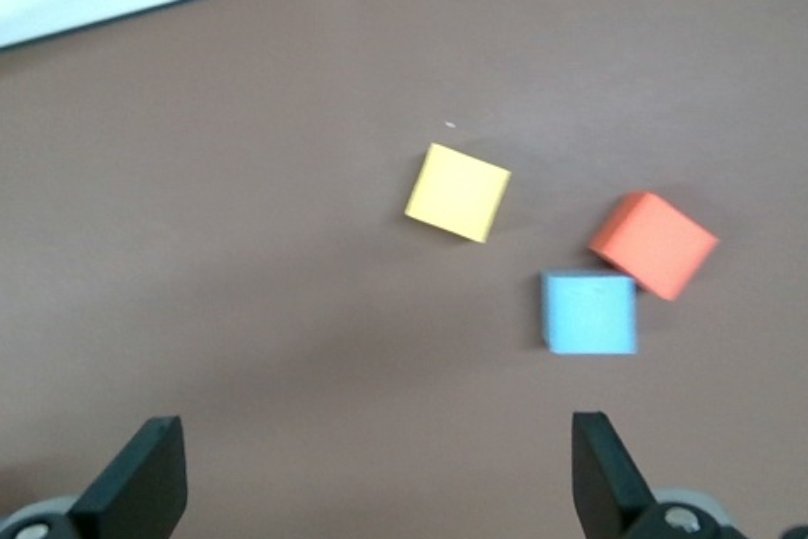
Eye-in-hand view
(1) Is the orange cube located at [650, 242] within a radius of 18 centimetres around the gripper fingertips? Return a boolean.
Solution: false
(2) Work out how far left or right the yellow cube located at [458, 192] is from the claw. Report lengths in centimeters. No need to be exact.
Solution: 4 centimetres to the right
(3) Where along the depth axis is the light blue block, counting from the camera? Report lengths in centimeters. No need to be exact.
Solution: 50 centimetres
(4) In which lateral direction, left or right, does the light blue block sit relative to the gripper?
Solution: right
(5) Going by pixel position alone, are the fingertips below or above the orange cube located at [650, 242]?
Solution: below
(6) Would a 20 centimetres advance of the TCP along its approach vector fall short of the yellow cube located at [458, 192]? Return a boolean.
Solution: true
